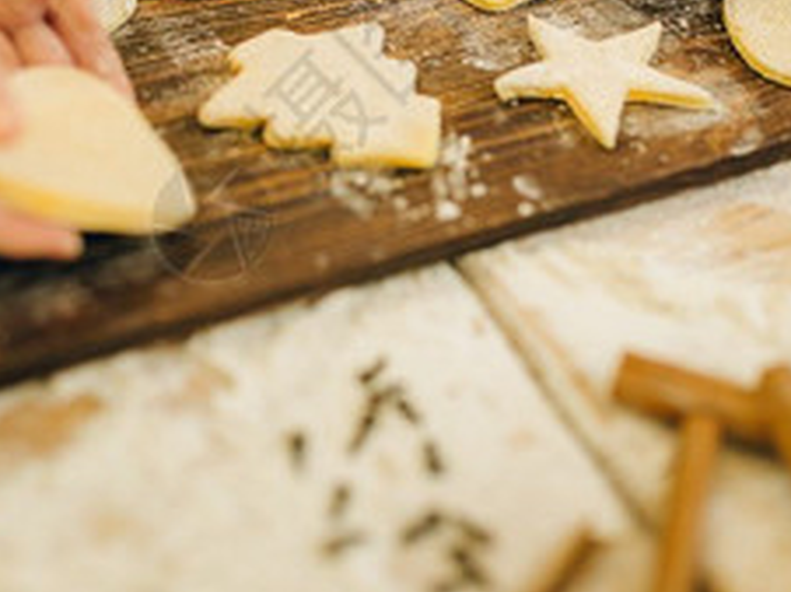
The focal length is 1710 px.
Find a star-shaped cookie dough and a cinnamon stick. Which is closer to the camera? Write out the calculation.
Star-shaped cookie dough: pixel (600, 75), depth: about 50.1 cm
Cinnamon stick: pixel (754, 429), depth: about 40.6 cm
Compare the depths: 40.6 < 50.1
Closer: cinnamon stick
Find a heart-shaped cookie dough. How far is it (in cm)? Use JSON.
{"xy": [82, 159], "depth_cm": 42.2}
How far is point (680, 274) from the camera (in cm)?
45.4
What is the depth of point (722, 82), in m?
0.516
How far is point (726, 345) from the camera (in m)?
0.434
